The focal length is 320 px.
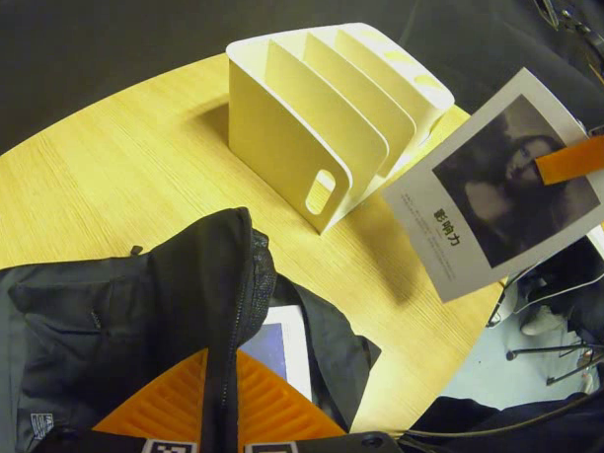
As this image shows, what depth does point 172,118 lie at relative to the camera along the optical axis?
1.602ft

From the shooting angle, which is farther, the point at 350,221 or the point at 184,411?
the point at 350,221

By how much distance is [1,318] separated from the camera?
19.7 centimetres

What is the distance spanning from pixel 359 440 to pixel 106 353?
0.889ft

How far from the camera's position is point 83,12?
266 mm

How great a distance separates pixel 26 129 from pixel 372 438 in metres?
0.63

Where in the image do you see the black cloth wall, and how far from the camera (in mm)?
[3, 69], 235 mm

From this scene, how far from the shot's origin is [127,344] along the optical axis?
0.25m

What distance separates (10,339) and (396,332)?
18.01 inches

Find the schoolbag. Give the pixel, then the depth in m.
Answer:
[62, 336], 0.223 m

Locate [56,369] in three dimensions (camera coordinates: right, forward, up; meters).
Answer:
(-0.220, 0.202, -0.159)

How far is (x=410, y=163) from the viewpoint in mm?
581

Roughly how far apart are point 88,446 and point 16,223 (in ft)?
1.48

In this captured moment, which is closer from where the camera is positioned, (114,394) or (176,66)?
(114,394)

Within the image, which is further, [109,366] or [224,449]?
[109,366]

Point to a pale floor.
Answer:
[482, 375]

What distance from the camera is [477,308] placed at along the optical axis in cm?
45.1

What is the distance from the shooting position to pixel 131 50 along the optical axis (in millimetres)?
412

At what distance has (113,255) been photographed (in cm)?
33.9

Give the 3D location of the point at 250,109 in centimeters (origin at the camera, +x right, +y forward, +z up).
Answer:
(-5.9, 37.4, 17.0)
